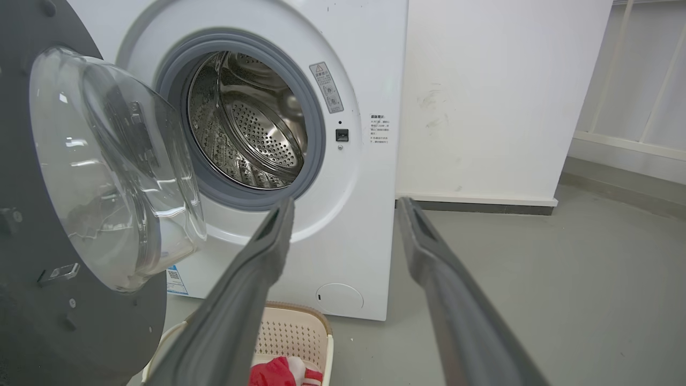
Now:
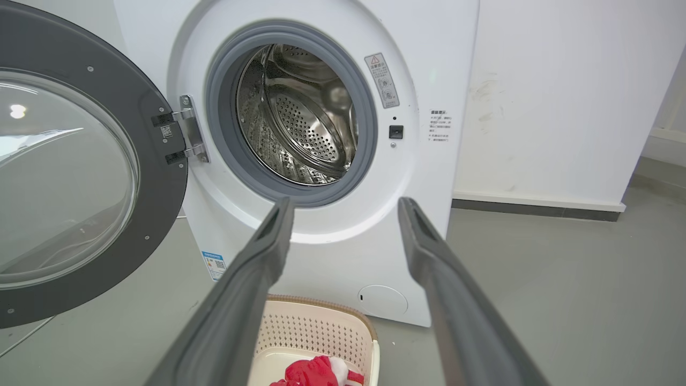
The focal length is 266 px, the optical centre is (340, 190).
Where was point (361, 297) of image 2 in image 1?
[319, 296]
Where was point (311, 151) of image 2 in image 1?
[269, 157]
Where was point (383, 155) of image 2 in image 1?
[332, 157]
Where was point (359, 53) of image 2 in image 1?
[304, 62]
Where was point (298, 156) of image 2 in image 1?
[256, 162]
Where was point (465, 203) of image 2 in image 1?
[419, 204]
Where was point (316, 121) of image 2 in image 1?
[273, 127]
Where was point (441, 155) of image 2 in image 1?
[382, 156]
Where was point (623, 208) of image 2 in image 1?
[555, 203]
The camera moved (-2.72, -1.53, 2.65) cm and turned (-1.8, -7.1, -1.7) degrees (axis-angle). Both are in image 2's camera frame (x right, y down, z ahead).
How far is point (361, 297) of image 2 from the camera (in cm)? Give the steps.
Same point in image 1: (319, 296)
Lens distortion: small
Corrected for the turn = (319, 296) rotated by (1.8, 7.1, 1.7) degrees = (349, 286)
Parallax in x = 349 − 361 = -12 px
Pixels from centre = 349 − 340 = 9 px
Depth = (focal length × move right − pixels from centre × move ahead) / parallax = (266 × (-2.72) − 9 × 2.65) / (-12) = (-723.52 − 23.85) / (-12) = -747.37 / (-12) = 62.3 cm
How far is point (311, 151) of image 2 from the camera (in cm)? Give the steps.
Same point in image 1: (269, 157)
Lens distortion: small
Corrected for the turn = (269, 157) rotated by (1.8, 7.1, 1.7) degrees = (304, 148)
Parallax in x = 304 − 311 = -7 px, too small to triangulate
Estimated depth ≈ 90.9 cm
